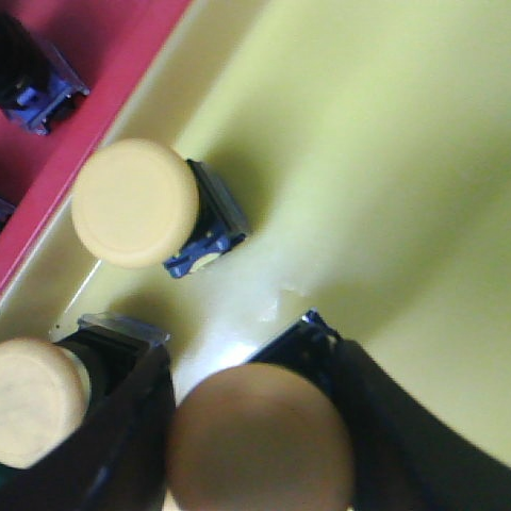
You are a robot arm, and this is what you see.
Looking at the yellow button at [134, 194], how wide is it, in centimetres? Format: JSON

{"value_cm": 3.9}

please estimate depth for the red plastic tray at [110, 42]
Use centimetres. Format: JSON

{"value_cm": 23.9}

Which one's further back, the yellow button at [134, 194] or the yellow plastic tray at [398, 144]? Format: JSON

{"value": "yellow plastic tray"}

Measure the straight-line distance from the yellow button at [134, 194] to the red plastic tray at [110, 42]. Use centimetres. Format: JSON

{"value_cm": 11.8}

